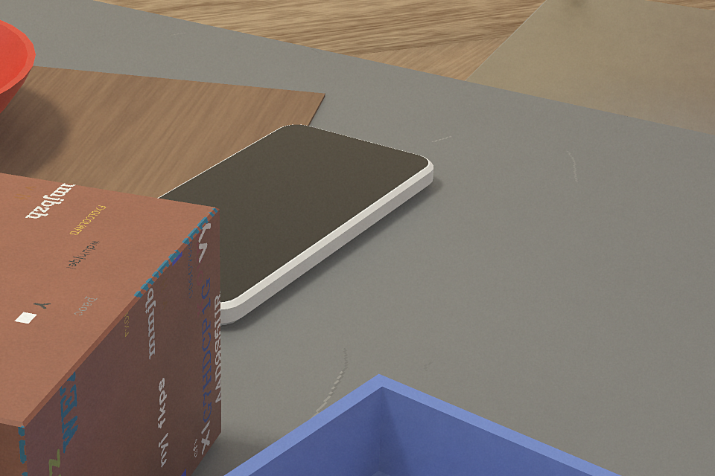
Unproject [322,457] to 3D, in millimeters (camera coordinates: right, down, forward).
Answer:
(-9, 57, 433)

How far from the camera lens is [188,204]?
44.4cm

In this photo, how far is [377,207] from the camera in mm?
596

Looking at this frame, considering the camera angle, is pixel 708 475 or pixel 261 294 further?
pixel 261 294

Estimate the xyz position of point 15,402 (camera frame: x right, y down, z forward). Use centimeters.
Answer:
(-7.2, 3.5, 35.4)

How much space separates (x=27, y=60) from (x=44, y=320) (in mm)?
274

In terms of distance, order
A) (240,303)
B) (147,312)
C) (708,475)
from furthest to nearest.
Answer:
(240,303) > (708,475) > (147,312)

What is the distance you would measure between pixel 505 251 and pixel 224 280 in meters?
0.10

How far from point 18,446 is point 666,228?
1.042 feet

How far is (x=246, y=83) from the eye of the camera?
2.368ft

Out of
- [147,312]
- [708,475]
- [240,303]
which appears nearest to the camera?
[147,312]

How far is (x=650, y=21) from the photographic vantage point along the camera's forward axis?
2077mm

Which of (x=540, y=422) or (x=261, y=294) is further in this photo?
(x=261, y=294)

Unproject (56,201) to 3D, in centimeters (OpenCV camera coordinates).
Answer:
(-7.9, -1.0, 44.3)

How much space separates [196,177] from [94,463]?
23.5 cm

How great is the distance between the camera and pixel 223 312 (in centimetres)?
52.7

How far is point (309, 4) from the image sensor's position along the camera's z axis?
124.96 inches

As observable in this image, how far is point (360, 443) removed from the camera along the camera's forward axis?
1.462ft

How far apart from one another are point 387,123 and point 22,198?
265mm

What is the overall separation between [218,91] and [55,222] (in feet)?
0.93

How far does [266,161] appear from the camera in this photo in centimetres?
62.6

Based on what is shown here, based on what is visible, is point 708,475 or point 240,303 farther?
point 240,303

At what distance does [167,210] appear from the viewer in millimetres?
440
